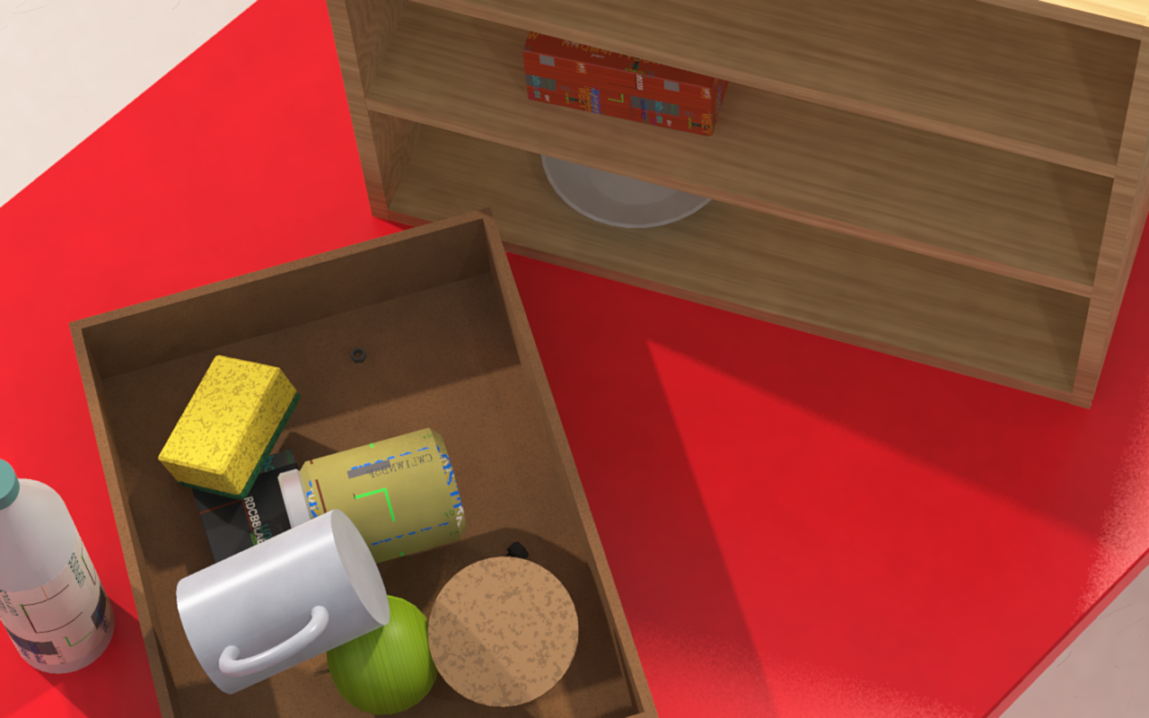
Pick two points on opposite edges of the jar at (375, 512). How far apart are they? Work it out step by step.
True size ~ 7.6 cm
Edge pixels: (357, 447), (388, 559)
Apparent size = sqrt((388 - 357)**2 + (559 - 447)**2) = 116 px
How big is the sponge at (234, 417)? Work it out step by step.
True size ~ 9.5 cm
Edge pixels: (195, 489), (264, 364)
Apparent size = sqrt((264 - 195)**2 + (489 - 364)**2) = 143 px
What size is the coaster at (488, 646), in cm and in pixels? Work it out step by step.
True size ~ 9.6 cm
Edge pixels: (450, 685), (556, 579)
Apparent size = sqrt((556 - 450)**2 + (685 - 579)**2) = 150 px
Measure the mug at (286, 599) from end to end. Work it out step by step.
True size ~ 12.9 cm
Edge pixels: (190, 643), (374, 560)
Apparent size = sqrt((374 - 190)**2 + (643 - 560)**2) = 202 px
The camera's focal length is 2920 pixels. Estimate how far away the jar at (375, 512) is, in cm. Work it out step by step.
Distance from the camera = focal length * true size / apparent size = 2920 * 7.6 / 116 = 191.3 cm
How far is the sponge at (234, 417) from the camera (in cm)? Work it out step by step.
Distance from the camera = focal length * true size / apparent size = 2920 * 9.5 / 143 = 194.0 cm
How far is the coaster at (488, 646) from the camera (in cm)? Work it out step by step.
Distance from the camera = focal length * true size / apparent size = 2920 * 9.6 / 150 = 186.9 cm
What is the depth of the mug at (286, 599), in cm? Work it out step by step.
Distance from the camera = focal length * true size / apparent size = 2920 * 12.9 / 202 = 186.5 cm
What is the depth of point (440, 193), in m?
2.10
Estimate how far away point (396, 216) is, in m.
2.10
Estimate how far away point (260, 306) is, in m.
2.03
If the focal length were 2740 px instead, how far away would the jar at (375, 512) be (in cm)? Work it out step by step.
Distance from the camera = focal length * true size / apparent size = 2740 * 7.6 / 116 = 179.5 cm
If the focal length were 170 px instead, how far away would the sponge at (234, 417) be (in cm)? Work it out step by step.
Distance from the camera = focal length * true size / apparent size = 170 * 9.5 / 143 = 11.3 cm
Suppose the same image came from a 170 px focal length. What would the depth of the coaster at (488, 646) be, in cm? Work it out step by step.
Distance from the camera = focal length * true size / apparent size = 170 * 9.6 / 150 = 10.9 cm
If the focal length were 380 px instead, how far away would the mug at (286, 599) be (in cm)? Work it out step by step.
Distance from the camera = focal length * true size / apparent size = 380 * 12.9 / 202 = 24.3 cm
